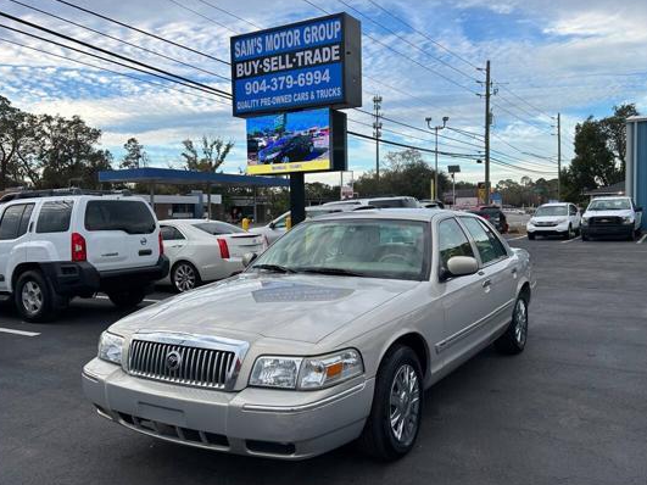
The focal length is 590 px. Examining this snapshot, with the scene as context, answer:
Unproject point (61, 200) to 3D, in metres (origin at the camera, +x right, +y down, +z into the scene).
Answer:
(-3.72, -0.60, 8.29)

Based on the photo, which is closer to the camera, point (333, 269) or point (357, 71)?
point (333, 269)

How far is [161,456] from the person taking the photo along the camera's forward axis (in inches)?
148

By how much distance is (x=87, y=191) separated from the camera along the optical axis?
337 inches

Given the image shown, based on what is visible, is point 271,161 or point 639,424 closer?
point 639,424

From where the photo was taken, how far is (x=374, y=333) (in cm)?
338

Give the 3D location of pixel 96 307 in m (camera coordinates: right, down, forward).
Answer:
(-3.74, 1.08, 9.65)

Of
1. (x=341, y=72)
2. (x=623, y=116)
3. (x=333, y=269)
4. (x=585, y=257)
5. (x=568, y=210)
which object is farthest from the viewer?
(x=623, y=116)

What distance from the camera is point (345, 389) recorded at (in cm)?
311

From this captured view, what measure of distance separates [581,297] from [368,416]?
7.77 meters

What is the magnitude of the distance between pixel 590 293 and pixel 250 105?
8503 millimetres

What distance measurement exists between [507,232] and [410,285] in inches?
1159

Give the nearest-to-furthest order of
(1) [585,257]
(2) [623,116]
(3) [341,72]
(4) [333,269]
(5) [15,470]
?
(5) [15,470], (4) [333,269], (3) [341,72], (1) [585,257], (2) [623,116]

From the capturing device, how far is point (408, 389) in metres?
3.73

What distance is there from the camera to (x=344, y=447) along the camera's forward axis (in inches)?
147

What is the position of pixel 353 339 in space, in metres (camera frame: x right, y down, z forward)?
(0.17, 0.53, 3.23)

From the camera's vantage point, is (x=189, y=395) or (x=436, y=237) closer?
(x=189, y=395)

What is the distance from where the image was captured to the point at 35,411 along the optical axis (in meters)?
4.69

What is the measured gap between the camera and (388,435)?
3463 millimetres

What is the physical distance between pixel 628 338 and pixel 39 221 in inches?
309

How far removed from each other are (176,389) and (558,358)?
435 centimetres

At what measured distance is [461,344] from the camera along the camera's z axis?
458 cm

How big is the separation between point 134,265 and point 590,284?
8.54 meters
